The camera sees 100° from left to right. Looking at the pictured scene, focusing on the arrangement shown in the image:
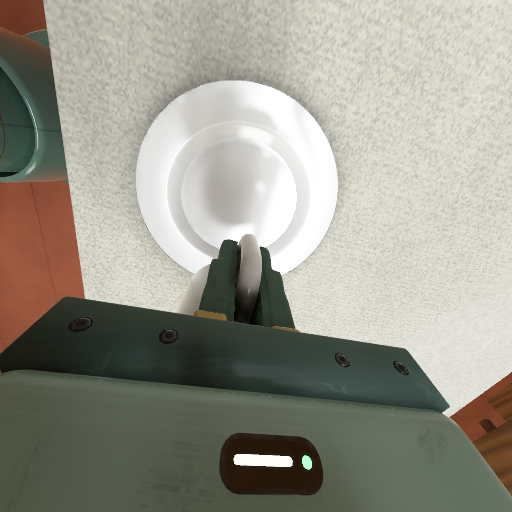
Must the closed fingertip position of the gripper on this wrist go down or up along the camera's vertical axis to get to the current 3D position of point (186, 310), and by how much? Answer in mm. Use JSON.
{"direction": "down", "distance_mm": 33}

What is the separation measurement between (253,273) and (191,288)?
7.2 centimetres

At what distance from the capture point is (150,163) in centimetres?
25.1

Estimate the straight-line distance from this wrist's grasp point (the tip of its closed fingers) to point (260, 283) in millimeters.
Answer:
46

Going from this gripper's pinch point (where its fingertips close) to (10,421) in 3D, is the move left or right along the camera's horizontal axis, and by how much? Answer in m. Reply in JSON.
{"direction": "left", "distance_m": 0.030}

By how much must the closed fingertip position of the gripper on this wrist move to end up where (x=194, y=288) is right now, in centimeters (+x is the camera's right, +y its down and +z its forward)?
(-3.4, 2.4, -0.3)

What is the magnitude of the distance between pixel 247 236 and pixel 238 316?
0.048m

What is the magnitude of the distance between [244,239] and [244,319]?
0.047 metres

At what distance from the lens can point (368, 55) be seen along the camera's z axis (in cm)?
22.7

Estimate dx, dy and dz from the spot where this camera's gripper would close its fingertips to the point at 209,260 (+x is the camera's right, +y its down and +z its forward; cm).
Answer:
(-6.1, 0.7, 16.9)

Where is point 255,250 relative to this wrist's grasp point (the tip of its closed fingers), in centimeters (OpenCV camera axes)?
(0.9, -0.2, -4.2)

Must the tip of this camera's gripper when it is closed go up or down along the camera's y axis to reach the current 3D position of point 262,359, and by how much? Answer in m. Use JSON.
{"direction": "down", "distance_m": 0.028}

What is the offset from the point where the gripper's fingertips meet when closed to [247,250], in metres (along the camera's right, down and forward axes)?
(0.005, -0.002, -0.043)

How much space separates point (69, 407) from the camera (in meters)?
0.037

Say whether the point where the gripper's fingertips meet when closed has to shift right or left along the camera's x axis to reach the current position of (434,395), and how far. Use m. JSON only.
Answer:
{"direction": "right", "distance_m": 0.061}

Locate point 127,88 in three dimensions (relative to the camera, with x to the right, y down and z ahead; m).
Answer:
(-0.140, -0.182, 0.231)

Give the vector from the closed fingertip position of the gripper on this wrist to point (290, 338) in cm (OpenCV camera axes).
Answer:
(2.0, 2.6, -8.7)

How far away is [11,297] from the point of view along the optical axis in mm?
1347

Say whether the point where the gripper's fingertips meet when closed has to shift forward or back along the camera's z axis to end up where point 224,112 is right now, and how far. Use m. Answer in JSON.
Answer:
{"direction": "forward", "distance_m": 0.079}

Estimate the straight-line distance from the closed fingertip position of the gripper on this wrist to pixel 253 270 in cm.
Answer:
5.3
